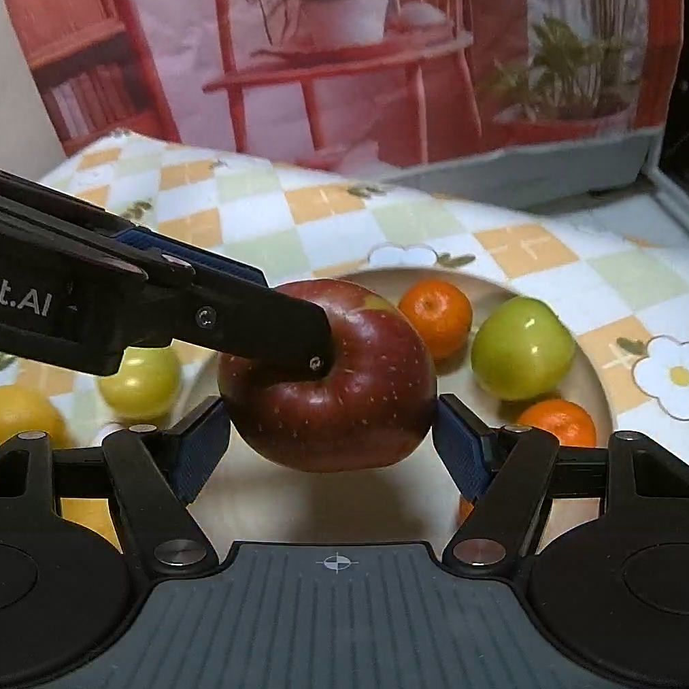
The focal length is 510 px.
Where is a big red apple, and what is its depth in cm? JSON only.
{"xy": [367, 411], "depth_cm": 12.2}
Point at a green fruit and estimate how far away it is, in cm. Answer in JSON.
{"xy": [522, 350], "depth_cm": 20.7}
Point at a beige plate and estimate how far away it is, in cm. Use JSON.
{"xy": [250, 498], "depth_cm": 21.6}
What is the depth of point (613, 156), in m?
1.015
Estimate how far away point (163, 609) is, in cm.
4.6
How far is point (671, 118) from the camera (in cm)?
98.3
